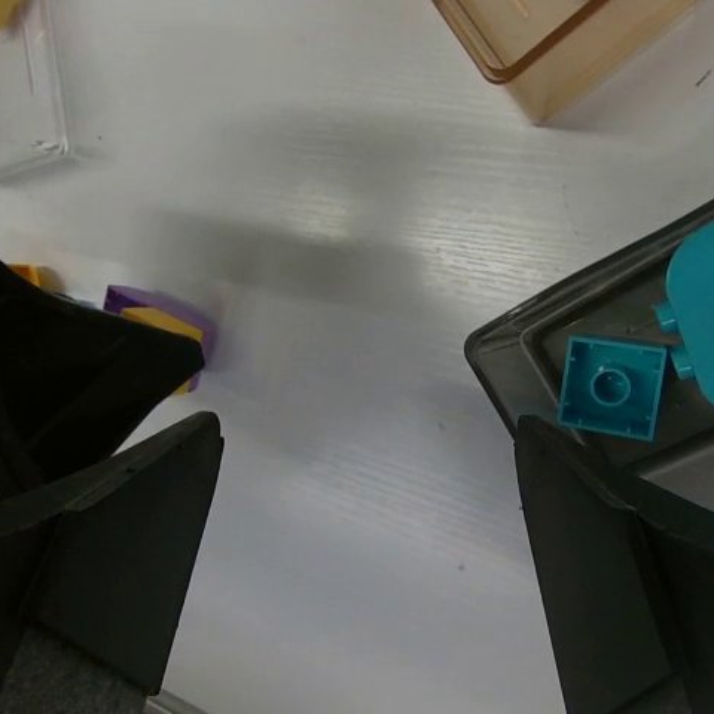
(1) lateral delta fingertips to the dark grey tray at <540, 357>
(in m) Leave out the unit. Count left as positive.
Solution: -0.065
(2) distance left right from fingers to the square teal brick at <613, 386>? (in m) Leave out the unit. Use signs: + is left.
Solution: -0.083
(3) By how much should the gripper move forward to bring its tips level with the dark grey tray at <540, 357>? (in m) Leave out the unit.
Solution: 0.064
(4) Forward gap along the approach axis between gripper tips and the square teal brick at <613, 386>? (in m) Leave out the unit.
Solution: 0.040
